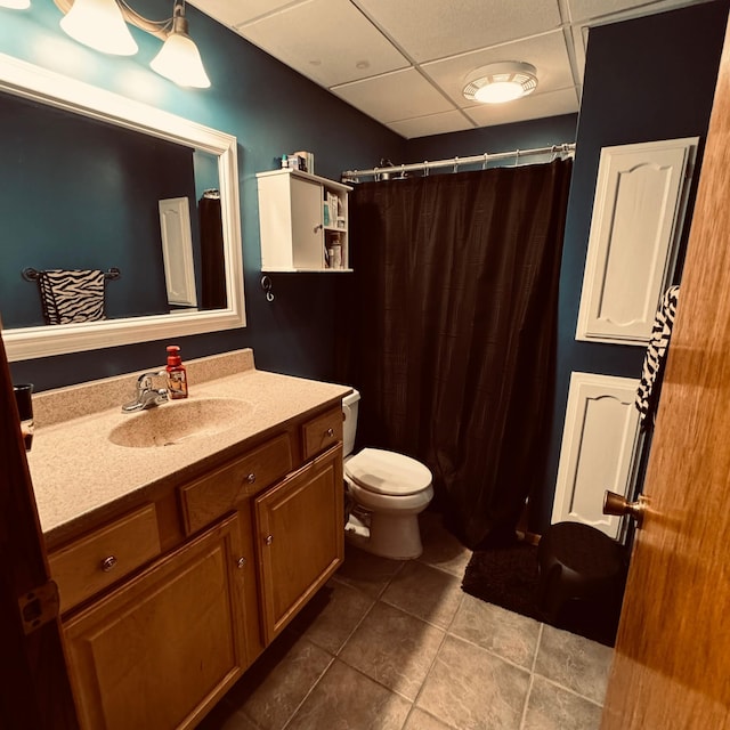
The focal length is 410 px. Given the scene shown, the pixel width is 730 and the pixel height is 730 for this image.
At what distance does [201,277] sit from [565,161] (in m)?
1.60

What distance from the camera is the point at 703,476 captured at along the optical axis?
473mm

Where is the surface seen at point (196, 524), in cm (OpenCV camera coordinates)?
(-43, 41, 105)

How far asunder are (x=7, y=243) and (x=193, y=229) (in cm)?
62

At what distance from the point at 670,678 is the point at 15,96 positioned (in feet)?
6.04

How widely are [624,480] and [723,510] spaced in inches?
62.4

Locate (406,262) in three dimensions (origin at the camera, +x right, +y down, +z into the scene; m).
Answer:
(0.22, -0.55, 2.19)

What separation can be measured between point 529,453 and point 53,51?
7.44 ft

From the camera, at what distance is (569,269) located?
1.77 metres

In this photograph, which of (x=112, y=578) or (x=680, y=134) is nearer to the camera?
(x=112, y=578)

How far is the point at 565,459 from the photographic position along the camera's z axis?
6.17 feet

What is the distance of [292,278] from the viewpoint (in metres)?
2.07

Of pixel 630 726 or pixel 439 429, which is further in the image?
pixel 439 429

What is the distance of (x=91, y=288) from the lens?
1.32 meters

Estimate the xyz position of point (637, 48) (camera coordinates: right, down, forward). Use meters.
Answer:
(1.02, -1.19, 1.53)

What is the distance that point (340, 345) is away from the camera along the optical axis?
2.41m

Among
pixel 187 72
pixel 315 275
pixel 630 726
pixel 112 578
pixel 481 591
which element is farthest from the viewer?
pixel 315 275

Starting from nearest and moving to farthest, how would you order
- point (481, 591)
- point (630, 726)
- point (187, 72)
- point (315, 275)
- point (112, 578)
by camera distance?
point (630, 726) < point (112, 578) < point (187, 72) < point (481, 591) < point (315, 275)

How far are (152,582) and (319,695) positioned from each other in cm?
78

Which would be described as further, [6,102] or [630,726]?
[6,102]

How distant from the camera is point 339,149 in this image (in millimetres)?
2277

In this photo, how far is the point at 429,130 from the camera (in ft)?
9.14

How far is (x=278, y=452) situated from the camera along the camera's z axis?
129 cm
